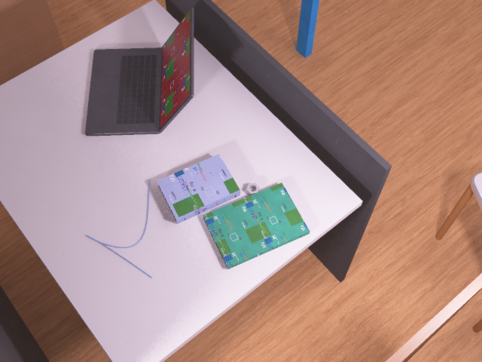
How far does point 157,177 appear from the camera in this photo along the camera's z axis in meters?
1.723

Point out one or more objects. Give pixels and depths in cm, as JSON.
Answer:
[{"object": "book", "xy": [255, 225], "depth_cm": 163.0}]

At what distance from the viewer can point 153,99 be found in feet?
6.049

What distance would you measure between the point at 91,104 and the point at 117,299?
2.050 ft

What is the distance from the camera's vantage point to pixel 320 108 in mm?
1678

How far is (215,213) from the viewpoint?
1.648 meters

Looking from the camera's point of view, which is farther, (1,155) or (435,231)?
(435,231)

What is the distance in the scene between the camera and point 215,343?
221.1 cm

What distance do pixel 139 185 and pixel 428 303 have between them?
1232mm

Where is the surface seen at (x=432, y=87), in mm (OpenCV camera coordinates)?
(884, -429, 2786)

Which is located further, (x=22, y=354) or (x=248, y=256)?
(x=22, y=354)

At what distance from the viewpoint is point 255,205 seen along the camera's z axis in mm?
1659

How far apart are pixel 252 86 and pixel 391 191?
89.2 cm

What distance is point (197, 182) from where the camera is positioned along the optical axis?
66.07 inches

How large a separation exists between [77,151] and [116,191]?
0.183m

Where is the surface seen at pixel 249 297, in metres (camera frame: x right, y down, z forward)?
(0.033, 0.442, 2.296)

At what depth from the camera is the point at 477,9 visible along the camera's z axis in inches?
119.21

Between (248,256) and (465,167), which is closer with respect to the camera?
(248,256)
